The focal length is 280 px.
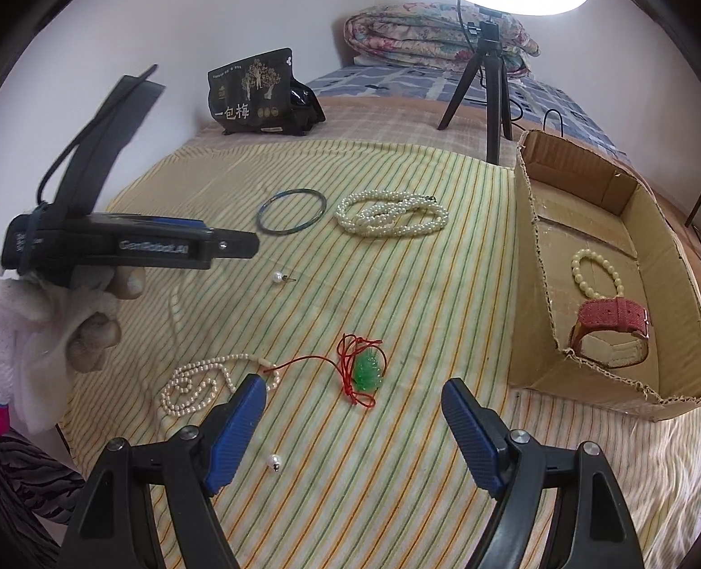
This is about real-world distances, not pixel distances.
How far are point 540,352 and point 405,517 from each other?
0.351 ft

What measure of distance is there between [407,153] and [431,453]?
308 millimetres

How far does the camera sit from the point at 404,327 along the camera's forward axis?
6.72 inches

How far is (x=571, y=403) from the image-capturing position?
0.121 metres

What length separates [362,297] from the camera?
0.188m

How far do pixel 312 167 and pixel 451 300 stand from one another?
0.225 metres

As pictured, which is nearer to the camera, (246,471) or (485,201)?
(246,471)

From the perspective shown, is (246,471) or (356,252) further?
(356,252)

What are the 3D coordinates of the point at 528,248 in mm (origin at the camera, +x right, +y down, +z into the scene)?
(111, -25, 147)

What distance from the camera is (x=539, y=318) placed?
0.353ft

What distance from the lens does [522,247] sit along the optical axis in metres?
0.177

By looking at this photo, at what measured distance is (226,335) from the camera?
7.25 inches

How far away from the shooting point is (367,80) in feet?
2.166

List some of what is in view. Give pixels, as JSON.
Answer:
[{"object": "watch", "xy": [612, 332]}, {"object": "cardboard box", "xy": [654, 386]}, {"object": "bead bracelet", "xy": [597, 273]}]

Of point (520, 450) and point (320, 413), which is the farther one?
point (320, 413)

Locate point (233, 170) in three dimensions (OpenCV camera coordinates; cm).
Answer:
(-15.9, -15.9, 33.4)

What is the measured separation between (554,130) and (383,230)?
48.7 cm

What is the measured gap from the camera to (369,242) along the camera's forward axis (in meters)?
0.218
